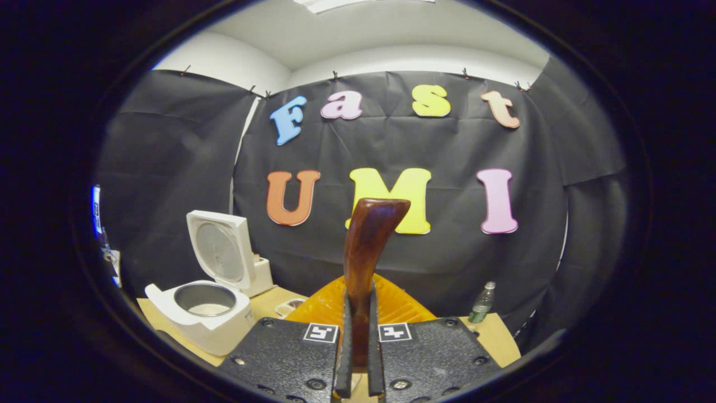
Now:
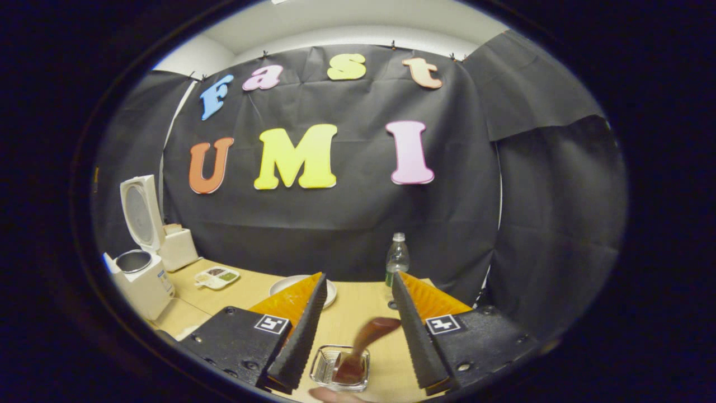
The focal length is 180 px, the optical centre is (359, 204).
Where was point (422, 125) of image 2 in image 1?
[509, 174]
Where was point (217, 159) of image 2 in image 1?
[301, 192]
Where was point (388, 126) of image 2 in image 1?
[479, 174]
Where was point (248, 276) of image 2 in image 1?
hidden
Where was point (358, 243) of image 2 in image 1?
[443, 285]
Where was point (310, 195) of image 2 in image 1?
[403, 239]
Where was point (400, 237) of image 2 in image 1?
[491, 285]
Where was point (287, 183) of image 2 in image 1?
hidden
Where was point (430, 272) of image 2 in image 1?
[496, 309]
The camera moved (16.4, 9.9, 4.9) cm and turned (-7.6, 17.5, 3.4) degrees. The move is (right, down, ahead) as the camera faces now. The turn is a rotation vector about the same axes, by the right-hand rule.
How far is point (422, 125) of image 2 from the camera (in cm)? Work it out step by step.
In image 1: (509, 174)
Lens distortion: too large to triangulate
Depth by eye ≈ 66.4 cm
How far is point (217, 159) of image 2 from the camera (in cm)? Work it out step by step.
In image 1: (301, 192)
Lens distortion: too large to triangulate
Depth by eye ≈ 61.9 cm
